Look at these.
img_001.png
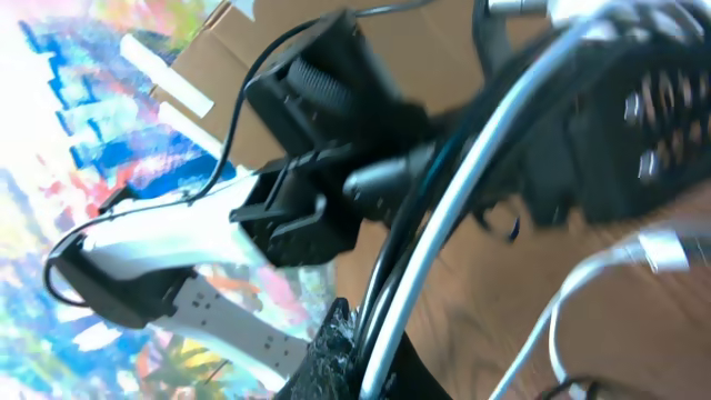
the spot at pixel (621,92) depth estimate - 0.118 m
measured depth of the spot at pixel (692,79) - 0.116 m
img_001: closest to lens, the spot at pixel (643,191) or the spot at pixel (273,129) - the spot at pixel (643,191)
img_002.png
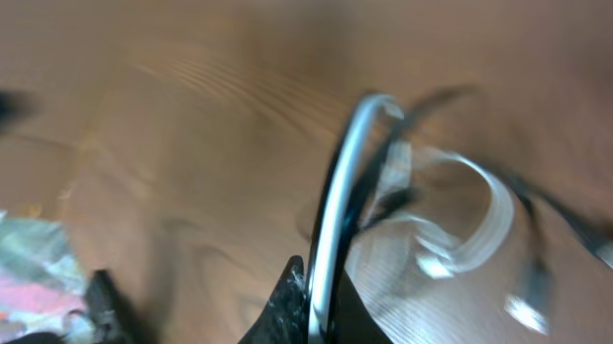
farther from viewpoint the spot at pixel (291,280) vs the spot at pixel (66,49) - the spot at pixel (66,49)
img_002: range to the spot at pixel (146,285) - 0.531 m
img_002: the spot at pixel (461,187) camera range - 0.278 m
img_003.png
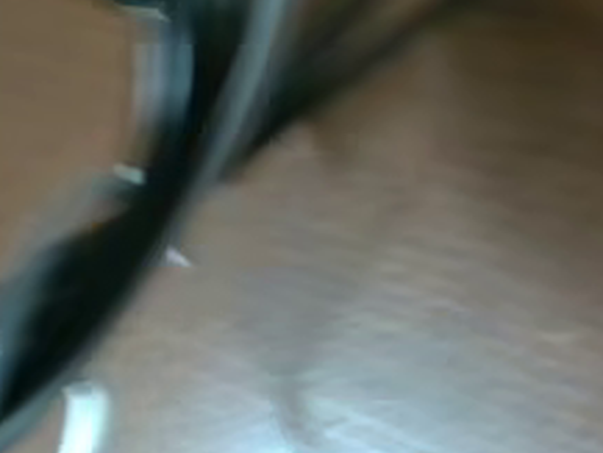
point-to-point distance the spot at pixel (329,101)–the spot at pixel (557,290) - 0.055 m
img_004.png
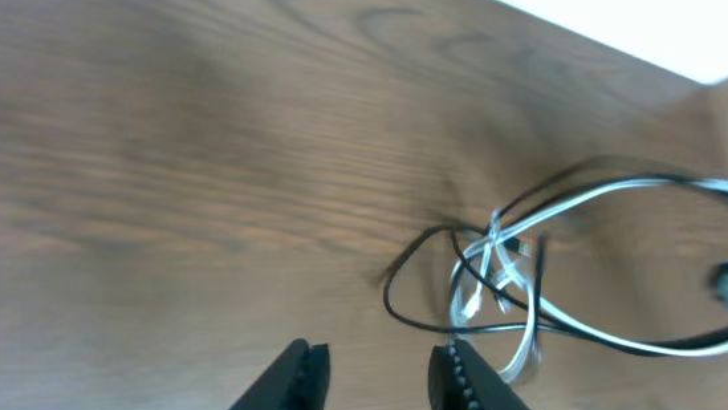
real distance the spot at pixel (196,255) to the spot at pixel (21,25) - 0.201 m
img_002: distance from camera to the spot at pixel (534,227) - 0.241 m
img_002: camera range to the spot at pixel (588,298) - 0.215 m
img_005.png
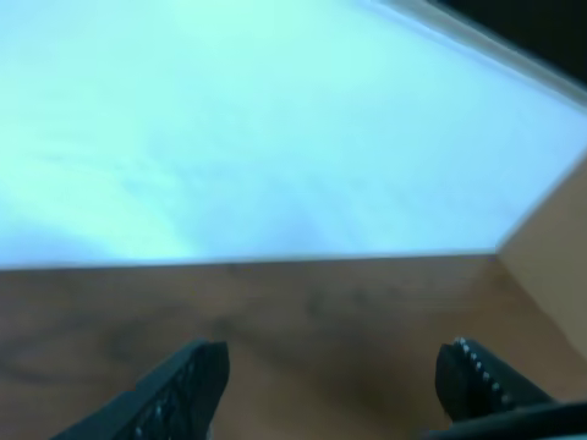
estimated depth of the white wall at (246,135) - 0.420 m
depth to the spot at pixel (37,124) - 0.342 m
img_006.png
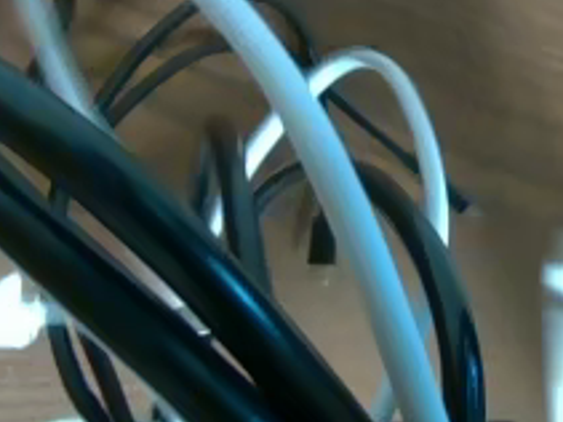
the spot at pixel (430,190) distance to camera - 0.371 m
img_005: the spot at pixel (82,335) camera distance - 0.405 m
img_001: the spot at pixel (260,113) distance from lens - 0.193 m
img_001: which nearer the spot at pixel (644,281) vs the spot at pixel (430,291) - the spot at pixel (644,281)
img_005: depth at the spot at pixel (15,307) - 0.402 m
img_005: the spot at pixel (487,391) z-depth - 0.068 m
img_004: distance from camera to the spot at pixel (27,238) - 0.283 m
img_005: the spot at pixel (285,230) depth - 0.552 m
